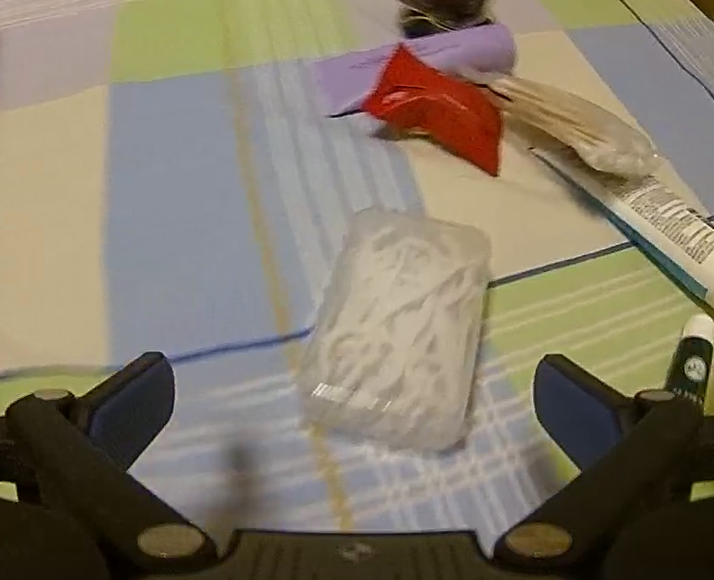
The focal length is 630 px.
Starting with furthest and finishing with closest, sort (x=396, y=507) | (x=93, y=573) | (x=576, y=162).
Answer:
(x=576, y=162) → (x=396, y=507) → (x=93, y=573)

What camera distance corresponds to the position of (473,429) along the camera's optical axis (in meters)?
0.222

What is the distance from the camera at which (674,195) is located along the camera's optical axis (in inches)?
10.55

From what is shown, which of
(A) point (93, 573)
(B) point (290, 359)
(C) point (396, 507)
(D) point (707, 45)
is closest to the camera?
(A) point (93, 573)

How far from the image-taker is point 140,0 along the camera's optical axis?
1.212ft

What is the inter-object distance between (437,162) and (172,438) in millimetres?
177

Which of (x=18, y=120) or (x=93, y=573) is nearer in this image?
(x=93, y=573)

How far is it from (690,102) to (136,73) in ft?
1.108

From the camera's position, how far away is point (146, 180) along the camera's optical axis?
28.1 cm

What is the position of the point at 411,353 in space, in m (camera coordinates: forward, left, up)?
(0.214, -0.018, -0.022)

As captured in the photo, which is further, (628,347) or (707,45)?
(707,45)

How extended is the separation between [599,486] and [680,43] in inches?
16.55

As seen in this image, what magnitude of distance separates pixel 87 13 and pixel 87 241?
0.200m

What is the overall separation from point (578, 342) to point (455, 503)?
85 millimetres

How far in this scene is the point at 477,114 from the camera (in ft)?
0.940

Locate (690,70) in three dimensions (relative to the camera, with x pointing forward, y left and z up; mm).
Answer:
(364, -228, 143)

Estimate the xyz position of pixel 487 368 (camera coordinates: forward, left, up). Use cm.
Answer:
(23.7, -5.0, -3.1)

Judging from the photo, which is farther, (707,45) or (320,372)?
(707,45)

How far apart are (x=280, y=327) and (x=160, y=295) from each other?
5.2cm

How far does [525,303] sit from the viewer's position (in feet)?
0.835

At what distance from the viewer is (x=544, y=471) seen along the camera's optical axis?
0.212 metres

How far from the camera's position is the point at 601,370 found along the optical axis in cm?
23.7

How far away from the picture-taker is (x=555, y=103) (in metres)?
0.282
